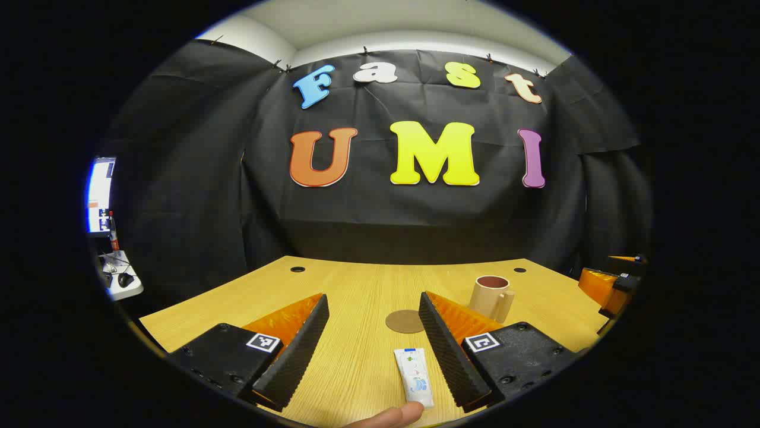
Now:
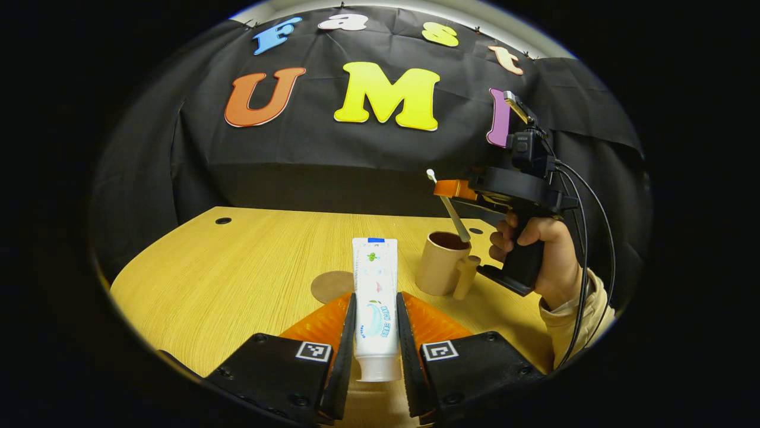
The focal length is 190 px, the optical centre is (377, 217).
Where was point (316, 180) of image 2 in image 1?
[380, 236]
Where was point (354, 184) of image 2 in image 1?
[413, 239]
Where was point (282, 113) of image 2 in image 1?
[344, 175]
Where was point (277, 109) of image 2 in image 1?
[340, 172]
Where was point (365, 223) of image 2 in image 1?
[423, 272]
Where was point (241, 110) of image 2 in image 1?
[305, 170]
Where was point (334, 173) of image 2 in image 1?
[396, 230]
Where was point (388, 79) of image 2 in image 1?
[431, 138]
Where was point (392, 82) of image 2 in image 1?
[435, 141]
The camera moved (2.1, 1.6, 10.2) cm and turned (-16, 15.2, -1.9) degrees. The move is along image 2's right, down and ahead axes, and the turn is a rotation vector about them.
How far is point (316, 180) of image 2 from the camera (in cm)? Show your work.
Same point in image 1: (380, 236)
Lens distortion: too large to triangulate
Depth by eye ≈ 55.5 cm
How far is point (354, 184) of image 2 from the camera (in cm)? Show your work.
Same point in image 1: (413, 239)
Lens distortion: small
Without the rotation = (413, 239) rotated by (16, -15.2, 1.9) degrees = (362, 186)
Shift in x = 362 - 354 = 8 px, too small to triangulate
Depth by eye ≈ 58.6 cm
